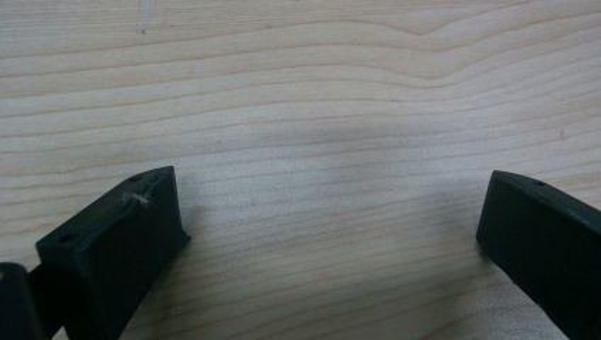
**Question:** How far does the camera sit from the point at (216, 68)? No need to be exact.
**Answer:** 5 inches

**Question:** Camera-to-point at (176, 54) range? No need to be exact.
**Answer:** 5 inches

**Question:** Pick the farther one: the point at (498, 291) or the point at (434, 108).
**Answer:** The point at (434, 108)

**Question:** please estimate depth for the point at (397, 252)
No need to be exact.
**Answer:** 4 inches

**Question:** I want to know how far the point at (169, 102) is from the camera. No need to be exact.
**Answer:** 4 inches

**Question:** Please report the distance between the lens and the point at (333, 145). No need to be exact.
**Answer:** 4 inches

